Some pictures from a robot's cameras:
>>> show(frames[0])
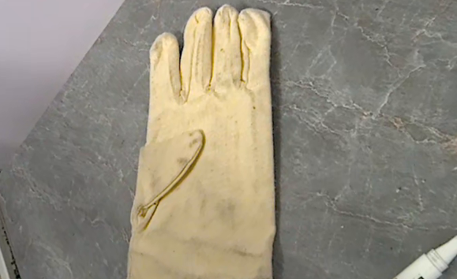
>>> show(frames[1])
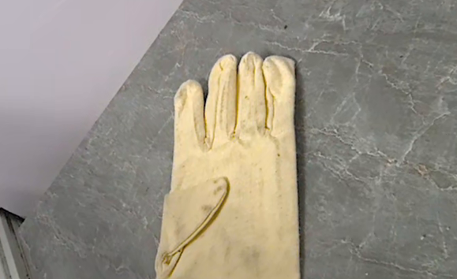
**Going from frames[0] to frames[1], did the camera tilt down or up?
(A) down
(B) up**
(B) up

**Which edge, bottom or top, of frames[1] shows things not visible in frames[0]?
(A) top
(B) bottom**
(A) top

